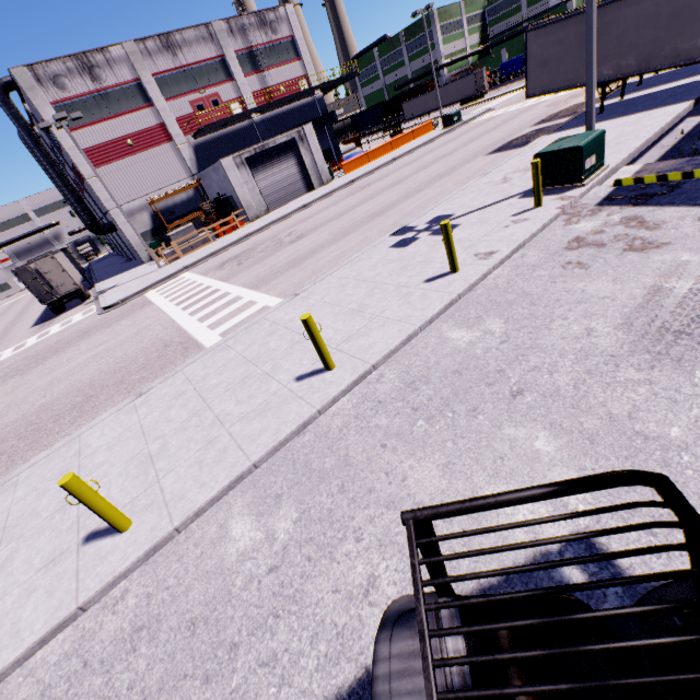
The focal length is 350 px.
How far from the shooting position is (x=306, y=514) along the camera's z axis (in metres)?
4.45

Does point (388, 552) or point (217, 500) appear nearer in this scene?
point (388, 552)

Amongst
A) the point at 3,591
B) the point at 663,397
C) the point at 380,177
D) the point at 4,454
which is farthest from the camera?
the point at 380,177

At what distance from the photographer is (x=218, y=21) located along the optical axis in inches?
1217

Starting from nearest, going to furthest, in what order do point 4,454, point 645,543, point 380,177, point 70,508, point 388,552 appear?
point 645,543 < point 388,552 < point 70,508 < point 4,454 < point 380,177

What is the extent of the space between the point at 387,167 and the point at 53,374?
86.7 ft

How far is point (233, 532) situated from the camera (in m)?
4.63

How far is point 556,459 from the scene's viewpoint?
12.7 feet

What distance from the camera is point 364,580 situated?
357 cm

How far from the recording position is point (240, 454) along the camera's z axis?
18.5ft

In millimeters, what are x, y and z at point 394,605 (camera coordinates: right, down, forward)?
(284, 1638, 2244)

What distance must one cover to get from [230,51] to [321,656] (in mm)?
42977

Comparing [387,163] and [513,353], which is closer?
[513,353]

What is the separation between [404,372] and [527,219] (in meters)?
6.22

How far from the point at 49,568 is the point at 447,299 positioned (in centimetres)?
799

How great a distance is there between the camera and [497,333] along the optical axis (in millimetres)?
6062

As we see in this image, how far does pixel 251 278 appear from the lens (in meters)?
15.5

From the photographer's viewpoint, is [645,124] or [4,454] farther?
[645,124]

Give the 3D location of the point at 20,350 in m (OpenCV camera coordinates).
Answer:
(-19.67, 0.03, 20.88)

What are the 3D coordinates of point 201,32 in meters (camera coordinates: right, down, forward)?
(-12.95, -27.77, 30.59)

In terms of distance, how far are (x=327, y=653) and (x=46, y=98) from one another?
3835 cm

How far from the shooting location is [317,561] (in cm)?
390

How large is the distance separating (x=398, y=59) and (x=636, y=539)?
311ft
